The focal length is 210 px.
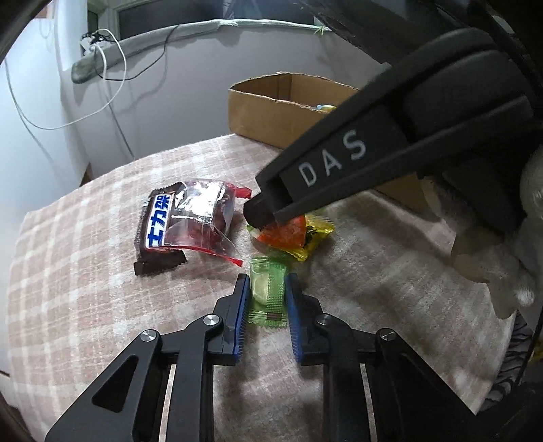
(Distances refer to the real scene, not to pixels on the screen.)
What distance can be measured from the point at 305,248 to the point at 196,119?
23.10 inches

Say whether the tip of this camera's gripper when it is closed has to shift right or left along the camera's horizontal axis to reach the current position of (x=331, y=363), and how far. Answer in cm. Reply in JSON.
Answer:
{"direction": "right", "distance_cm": 2.1}

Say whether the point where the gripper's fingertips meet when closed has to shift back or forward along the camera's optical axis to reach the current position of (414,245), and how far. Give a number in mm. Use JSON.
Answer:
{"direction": "forward", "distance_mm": 19}

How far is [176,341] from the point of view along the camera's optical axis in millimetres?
66

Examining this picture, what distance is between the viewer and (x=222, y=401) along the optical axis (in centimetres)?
7.9

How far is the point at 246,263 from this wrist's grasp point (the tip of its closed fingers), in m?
0.018

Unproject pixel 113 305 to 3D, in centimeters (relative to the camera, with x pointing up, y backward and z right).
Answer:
(-5.5, -10.7, -10.7)

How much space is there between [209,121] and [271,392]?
2.188 feet

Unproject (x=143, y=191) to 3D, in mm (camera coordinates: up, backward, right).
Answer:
(33, -174, -120)

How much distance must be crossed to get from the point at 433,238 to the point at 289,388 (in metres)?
0.179

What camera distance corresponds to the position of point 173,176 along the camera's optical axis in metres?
0.189

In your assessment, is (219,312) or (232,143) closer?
(219,312)

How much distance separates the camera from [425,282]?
12.6 centimetres

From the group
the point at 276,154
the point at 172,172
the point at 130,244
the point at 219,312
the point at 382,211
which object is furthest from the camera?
the point at 276,154

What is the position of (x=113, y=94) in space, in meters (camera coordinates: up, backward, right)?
(0.354, -0.361, -0.416)

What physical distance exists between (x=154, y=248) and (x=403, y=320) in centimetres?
17.1

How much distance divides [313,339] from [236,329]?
3.1 cm

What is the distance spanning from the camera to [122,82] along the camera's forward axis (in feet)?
1.152

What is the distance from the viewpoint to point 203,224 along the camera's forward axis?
12.2cm

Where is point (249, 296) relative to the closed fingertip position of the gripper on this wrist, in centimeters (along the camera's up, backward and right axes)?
(-0.4, 2.0, -1.0)

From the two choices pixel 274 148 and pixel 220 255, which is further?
pixel 274 148

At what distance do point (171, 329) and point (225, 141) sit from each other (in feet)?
0.681

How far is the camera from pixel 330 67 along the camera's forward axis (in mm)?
577

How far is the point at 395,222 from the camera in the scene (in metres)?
0.165

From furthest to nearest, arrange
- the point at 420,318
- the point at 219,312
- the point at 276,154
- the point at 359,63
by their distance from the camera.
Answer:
1. the point at 359,63
2. the point at 276,154
3. the point at 420,318
4. the point at 219,312

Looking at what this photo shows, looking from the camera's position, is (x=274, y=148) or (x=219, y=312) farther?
(x=274, y=148)

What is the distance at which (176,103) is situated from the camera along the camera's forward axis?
0.482 m
